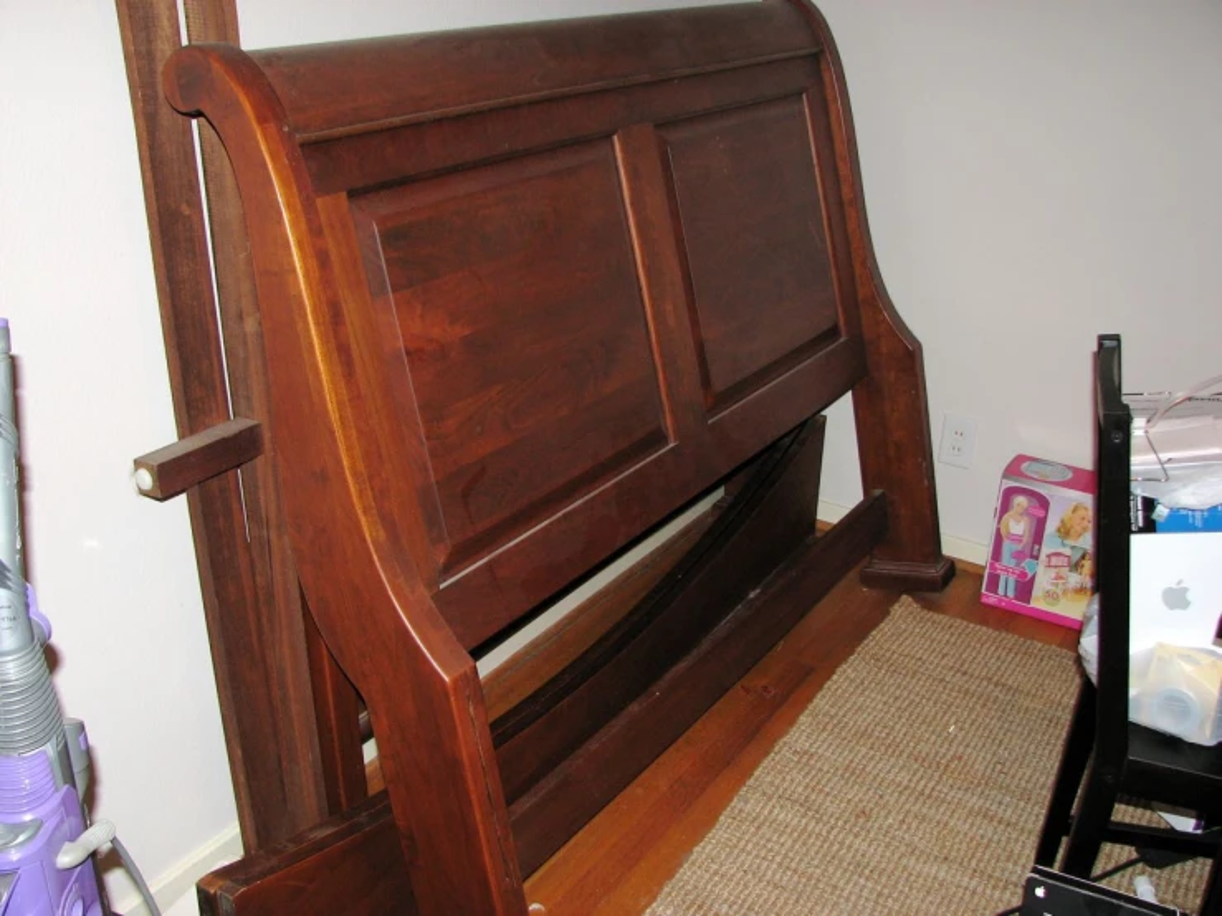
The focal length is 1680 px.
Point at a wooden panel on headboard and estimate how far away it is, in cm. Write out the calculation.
Pixel: (518, 336)
Endpoints: (505, 164), (531, 528)
Span in the image = sqrt((531 - 505)^2 + (528 - 164)^2) = 365 px
Real span: about 52.3 cm
Depth = focal length * real span / span in the image = 1680 * 52.3 / 365 = 240.7 cm
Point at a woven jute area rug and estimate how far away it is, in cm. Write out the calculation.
Pixel: (902, 787)
Endpoints: (649, 911), (1075, 693)
Span in the image = sqrt((1075 - 649)^2 + (911 - 693)^2) = 479 px
Real span: about 81.1 cm
Depth = focal length * real span / span in the image = 1680 * 81.1 / 479 = 284.4 cm
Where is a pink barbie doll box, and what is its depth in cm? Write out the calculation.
Pixel: (1042, 541)
Endpoints: (1039, 617), (1045, 462)
Span in the image = sqrt((1045 - 1039)^2 + (617 - 462)^2) = 155 px
Real span: about 30.0 cm
Depth = focal length * real span / span in the image = 1680 * 30.0 / 155 = 325.2 cm
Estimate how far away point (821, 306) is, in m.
3.05
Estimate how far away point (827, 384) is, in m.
3.05
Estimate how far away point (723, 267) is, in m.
2.77
